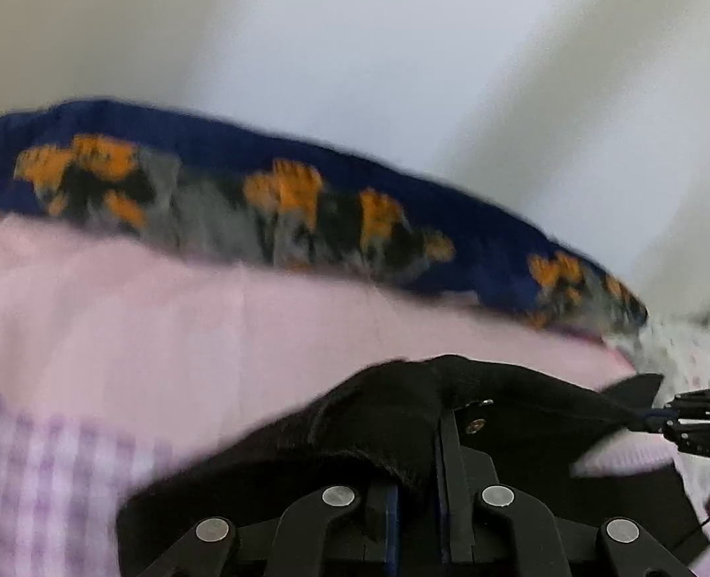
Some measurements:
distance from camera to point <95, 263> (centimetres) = 30
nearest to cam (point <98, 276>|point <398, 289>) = point <98, 276>
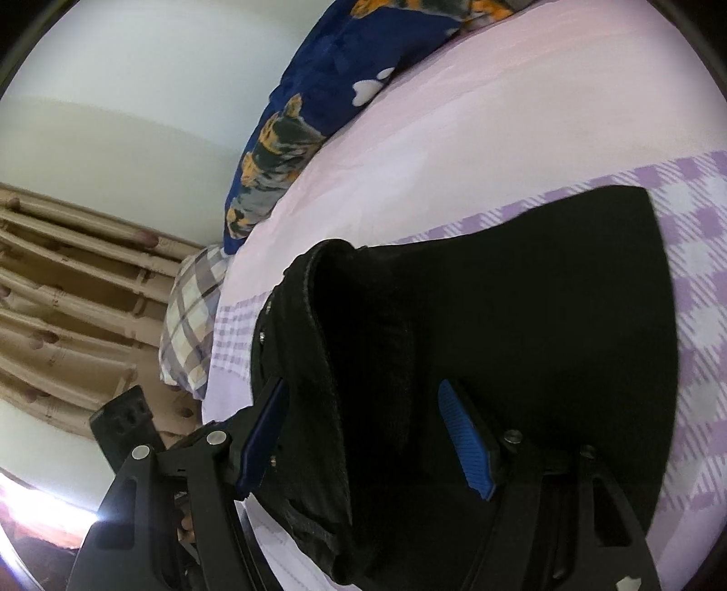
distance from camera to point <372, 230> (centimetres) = 19
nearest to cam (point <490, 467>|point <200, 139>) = point <490, 467>
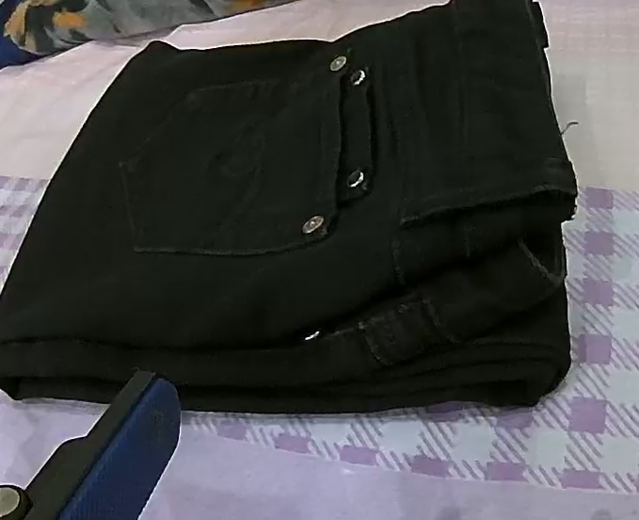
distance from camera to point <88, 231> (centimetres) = 27
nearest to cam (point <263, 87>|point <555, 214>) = point <555, 214>
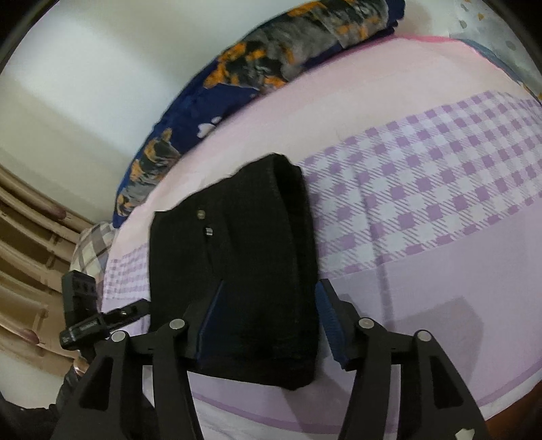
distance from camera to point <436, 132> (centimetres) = 11
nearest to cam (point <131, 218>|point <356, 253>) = point <356, 253>
